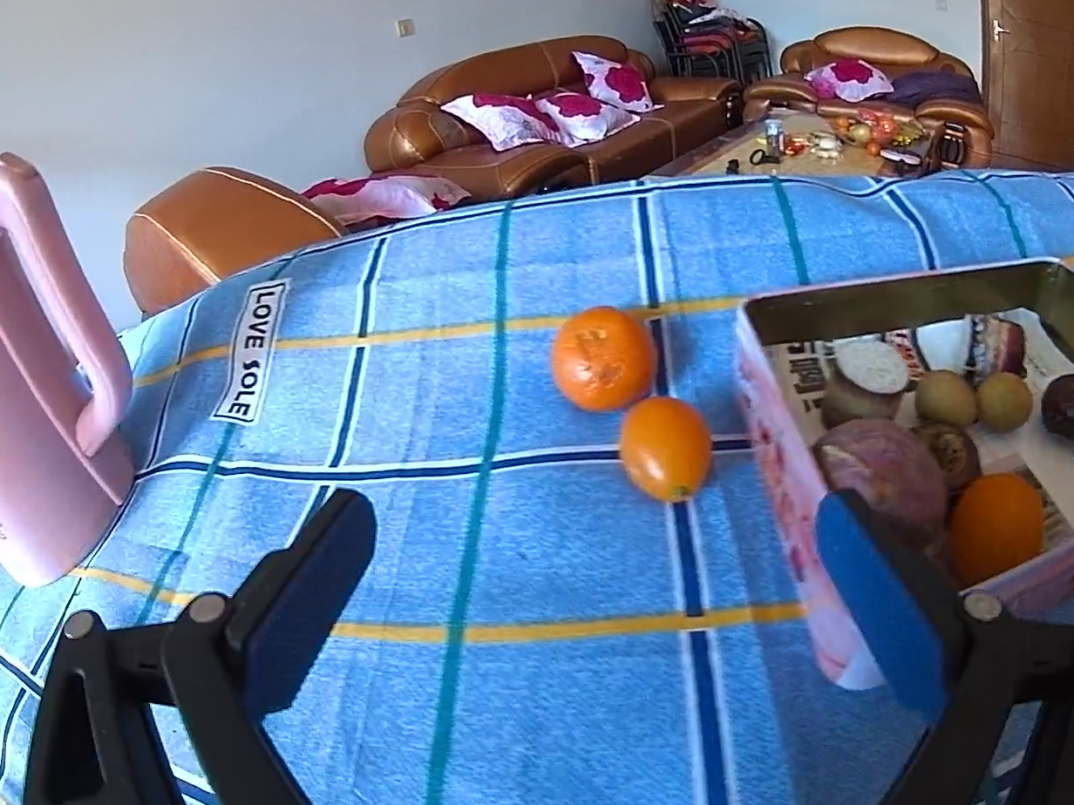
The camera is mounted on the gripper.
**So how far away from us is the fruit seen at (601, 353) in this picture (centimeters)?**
Roughly 22.4 cm.

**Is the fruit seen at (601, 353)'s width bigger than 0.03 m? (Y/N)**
Y

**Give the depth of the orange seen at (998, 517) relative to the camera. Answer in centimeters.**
Approximately 12.2 cm.

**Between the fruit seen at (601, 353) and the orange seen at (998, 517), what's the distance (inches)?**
Estimated: 6.5 in.

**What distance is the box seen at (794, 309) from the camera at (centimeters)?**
Maybe 22.3 cm.

